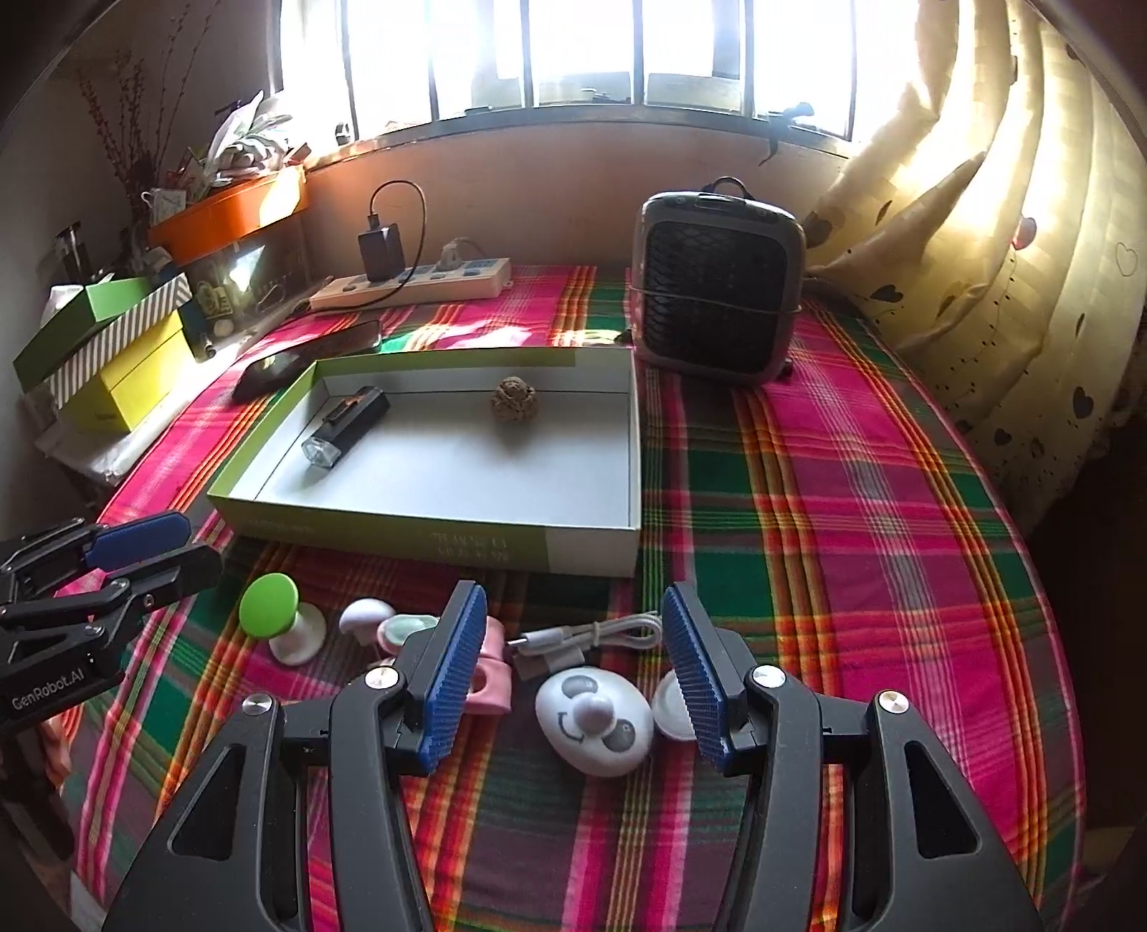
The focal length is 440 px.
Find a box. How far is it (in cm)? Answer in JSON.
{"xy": [444, 483], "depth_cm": 24.1}
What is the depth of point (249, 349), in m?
0.430
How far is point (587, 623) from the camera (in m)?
0.180
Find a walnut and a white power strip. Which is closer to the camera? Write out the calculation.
Walnut: pixel (515, 399), depth ~ 25.7 cm
White power strip: pixel (479, 276), depth ~ 43.1 cm
Depths: 25.7 < 43.1
Closer: walnut
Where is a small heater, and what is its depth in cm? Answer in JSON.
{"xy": [718, 263], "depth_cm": 24.5}
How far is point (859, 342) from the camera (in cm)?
37.9
